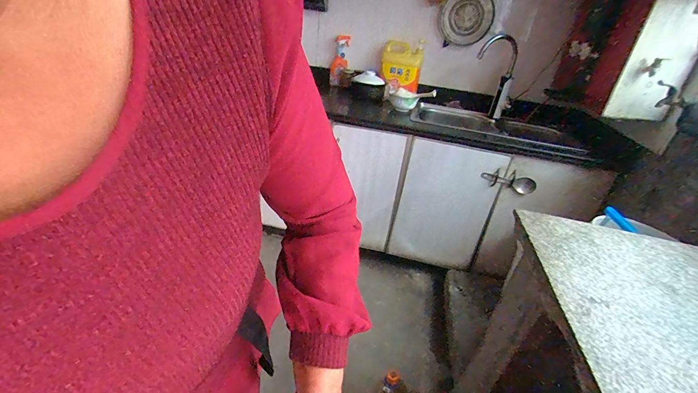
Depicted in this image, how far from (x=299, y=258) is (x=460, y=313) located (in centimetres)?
124.3

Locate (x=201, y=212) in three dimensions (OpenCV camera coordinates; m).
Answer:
(-0.091, 0.010, 0.200)

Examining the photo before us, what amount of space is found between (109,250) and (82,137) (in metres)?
0.058

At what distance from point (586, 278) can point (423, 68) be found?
1.333 metres

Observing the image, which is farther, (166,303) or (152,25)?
(166,303)

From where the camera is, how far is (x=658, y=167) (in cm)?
102.0

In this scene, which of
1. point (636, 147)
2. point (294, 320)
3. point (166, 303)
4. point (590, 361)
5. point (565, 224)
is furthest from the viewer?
point (636, 147)

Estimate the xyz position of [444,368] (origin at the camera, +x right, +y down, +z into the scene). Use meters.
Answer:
(0.365, 0.659, 1.233)

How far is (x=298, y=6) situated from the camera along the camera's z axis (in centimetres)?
21.3

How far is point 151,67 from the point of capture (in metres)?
0.162

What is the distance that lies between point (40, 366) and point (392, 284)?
1.524 meters

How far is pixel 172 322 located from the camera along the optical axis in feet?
0.668

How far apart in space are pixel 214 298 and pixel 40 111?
141mm

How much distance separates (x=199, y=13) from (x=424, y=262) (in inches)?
61.98

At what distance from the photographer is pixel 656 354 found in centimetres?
46.7

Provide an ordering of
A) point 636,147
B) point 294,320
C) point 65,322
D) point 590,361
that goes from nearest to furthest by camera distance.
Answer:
point 65,322
point 294,320
point 590,361
point 636,147

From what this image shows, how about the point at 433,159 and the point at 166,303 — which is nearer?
the point at 166,303

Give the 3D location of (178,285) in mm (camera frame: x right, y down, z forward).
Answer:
(-106, 56, 201)

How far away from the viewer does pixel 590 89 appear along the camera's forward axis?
4.053 ft

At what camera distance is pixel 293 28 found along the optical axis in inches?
8.45

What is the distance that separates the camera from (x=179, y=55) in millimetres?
171

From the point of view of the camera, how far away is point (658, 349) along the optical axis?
47.7cm

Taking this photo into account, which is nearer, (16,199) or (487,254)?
(16,199)
